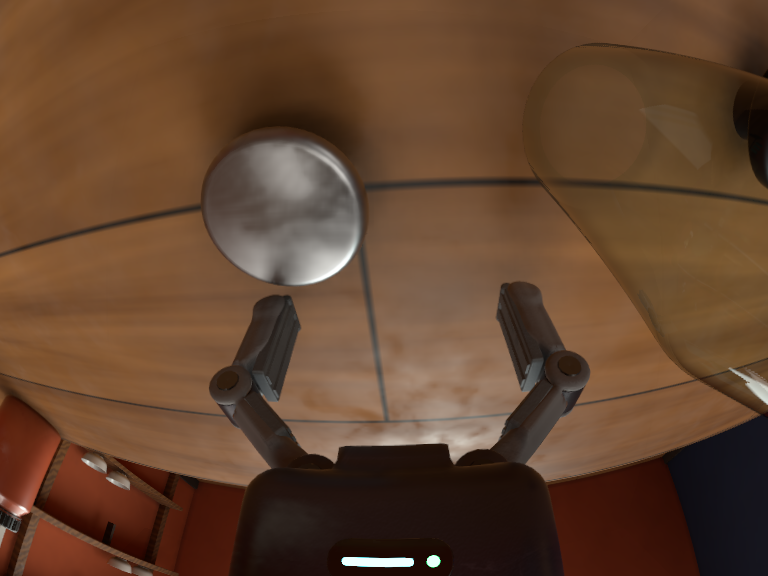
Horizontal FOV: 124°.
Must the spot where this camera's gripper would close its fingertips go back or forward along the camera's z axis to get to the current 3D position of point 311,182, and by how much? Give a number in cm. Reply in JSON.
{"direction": "back", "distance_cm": 3.1}

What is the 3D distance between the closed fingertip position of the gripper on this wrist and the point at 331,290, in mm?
29

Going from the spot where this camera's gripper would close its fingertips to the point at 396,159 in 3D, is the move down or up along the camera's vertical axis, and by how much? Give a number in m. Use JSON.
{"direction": "up", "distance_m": 0.045}

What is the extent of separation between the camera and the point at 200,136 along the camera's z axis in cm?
9.7

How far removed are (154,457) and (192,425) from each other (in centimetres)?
13.4

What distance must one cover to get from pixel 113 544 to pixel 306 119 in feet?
9.449

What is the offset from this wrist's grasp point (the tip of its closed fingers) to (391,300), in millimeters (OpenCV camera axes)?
(-1, -1, 18)

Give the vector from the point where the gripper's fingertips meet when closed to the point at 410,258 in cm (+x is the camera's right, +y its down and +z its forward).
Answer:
(0.5, -1.6, 0.5)

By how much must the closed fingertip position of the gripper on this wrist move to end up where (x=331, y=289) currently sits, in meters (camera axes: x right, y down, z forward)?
(-0.024, -0.005, 0.015)

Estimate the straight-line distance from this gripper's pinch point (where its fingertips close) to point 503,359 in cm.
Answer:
7.1

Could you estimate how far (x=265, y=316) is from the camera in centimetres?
10.8

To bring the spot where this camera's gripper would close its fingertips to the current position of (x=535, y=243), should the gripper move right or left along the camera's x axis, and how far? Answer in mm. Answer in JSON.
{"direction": "right", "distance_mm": 51}

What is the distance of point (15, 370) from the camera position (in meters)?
0.213

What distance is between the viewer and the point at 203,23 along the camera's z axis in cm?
7.4

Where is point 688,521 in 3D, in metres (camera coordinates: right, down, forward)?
(2.618, 2.008, 1.750)

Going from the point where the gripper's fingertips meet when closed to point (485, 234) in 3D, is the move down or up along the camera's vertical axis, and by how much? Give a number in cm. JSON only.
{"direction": "up", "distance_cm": 2.4}

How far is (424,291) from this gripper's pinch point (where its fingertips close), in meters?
0.019

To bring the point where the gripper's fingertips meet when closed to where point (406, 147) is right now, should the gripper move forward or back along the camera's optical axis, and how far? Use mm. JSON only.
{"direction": "back", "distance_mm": 20}

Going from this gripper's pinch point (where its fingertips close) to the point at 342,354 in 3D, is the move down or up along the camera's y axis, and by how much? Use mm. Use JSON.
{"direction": "down", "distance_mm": 25}
